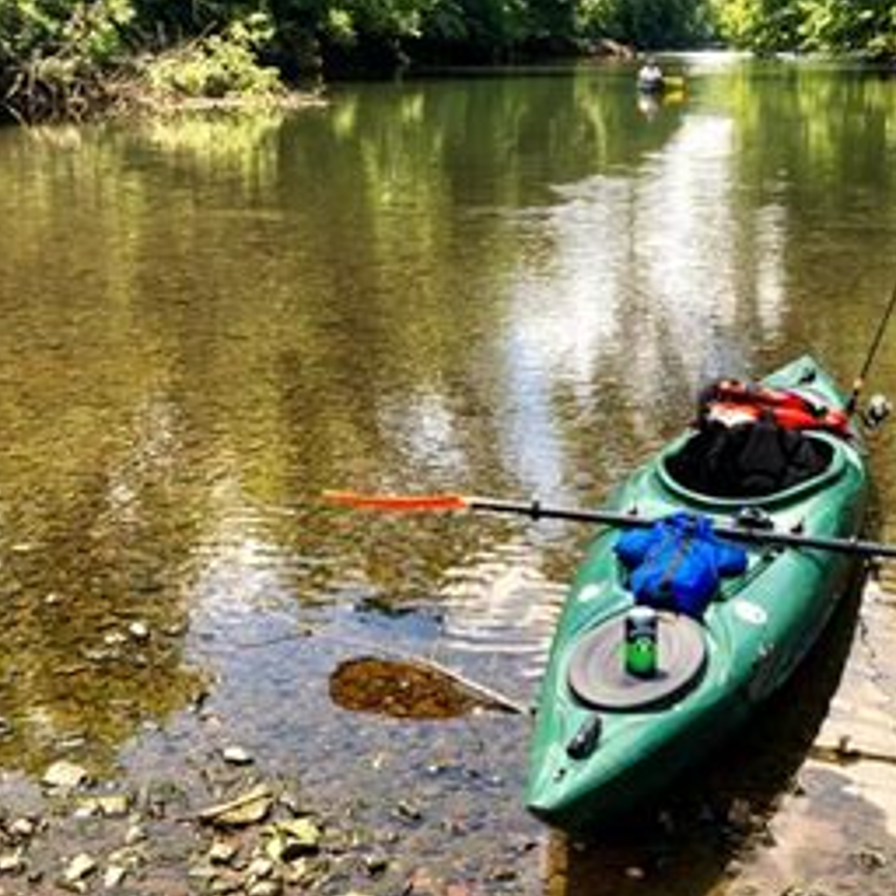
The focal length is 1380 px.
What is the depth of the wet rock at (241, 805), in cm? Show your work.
Edges: (200, 821), (271, 789)
Actual size ≈ 29.2 cm
Apparent size = √((271 − 200)² + (821 − 789)²) = 78 px
Depth = focal length × actual size / apparent size = 1380 × 29.2 / 78 = 516.6 cm
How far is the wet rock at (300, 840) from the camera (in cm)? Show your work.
Edges: (273, 836), (323, 836)
Actual size ≈ 18.0 cm
Apparent size = 323 − 273 = 50 px
Depth = focal length × actual size / apparent size = 1380 × 18.0 / 50 = 496.8 cm
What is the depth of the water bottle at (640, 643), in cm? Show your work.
Edges: (640, 607), (640, 678)
Actual size ≈ 26.7 cm
Apparent size = 678 − 607 = 71 px
Depth = focal length × actual size / apparent size = 1380 × 26.7 / 71 = 519.0 cm
